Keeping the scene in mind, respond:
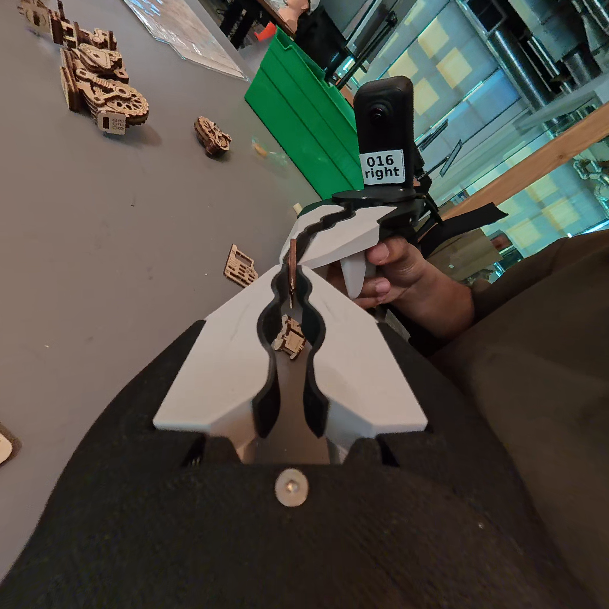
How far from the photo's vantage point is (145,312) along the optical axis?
0.150 meters

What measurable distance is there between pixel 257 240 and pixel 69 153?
0.143 m

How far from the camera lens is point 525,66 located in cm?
434.4

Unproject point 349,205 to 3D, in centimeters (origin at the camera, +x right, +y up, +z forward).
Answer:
(3.6, 8.4, 23.6)

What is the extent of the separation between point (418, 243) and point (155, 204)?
2.210m

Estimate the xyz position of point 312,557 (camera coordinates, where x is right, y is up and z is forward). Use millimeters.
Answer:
(1, -38, 44)

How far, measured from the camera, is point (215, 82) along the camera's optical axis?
395 millimetres

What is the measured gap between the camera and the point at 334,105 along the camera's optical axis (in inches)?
15.42

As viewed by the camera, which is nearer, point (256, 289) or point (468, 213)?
point (256, 289)

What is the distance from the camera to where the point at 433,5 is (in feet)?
15.953

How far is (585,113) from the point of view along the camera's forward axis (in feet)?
11.782

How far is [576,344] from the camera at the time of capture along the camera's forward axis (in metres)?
0.224

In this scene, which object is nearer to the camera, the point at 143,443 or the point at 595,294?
the point at 143,443

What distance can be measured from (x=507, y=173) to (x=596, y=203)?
13.396 feet

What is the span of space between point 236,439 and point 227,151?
12.85 inches

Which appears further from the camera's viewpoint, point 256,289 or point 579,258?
point 579,258

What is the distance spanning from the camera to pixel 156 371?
0.076m
